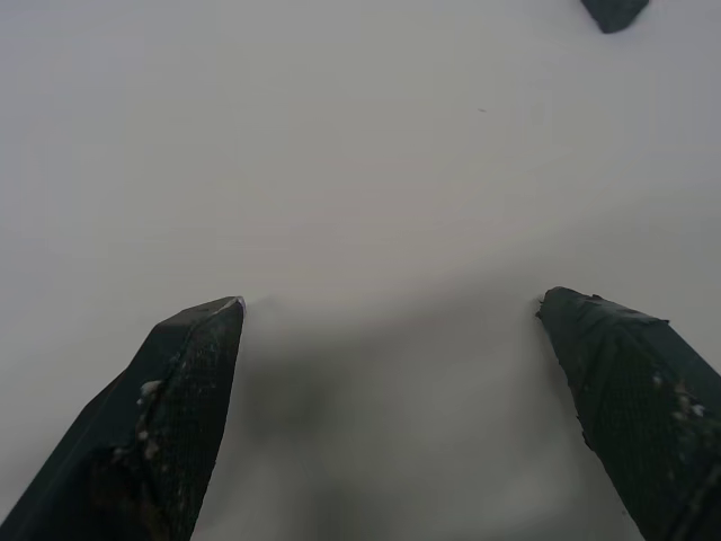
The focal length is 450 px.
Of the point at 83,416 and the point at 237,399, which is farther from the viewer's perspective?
the point at 237,399

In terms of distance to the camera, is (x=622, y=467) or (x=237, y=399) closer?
(x=622, y=467)

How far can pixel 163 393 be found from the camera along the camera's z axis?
0.063m

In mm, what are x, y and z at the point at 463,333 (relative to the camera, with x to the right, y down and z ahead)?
(24, 14, 103)

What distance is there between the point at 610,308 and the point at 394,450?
0.169 ft

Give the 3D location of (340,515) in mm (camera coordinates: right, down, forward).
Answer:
(-4, 49, 89)

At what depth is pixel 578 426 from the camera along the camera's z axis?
0.094 meters

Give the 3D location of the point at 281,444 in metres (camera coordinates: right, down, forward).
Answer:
(-0.017, 0.037, 0.094)

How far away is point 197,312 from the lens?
8.4cm

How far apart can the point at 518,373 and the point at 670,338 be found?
35mm

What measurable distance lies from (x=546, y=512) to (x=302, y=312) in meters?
0.066

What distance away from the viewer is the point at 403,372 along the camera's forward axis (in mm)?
101

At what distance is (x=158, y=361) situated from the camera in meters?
0.067

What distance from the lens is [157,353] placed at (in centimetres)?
6.9

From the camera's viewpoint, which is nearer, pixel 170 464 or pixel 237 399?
pixel 170 464

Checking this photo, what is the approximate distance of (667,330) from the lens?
0.237 ft

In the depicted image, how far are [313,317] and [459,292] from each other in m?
0.035

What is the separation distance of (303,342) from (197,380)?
0.034 m

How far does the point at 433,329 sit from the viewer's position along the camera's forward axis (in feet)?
0.341

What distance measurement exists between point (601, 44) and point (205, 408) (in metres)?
0.156

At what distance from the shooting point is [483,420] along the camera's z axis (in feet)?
0.316
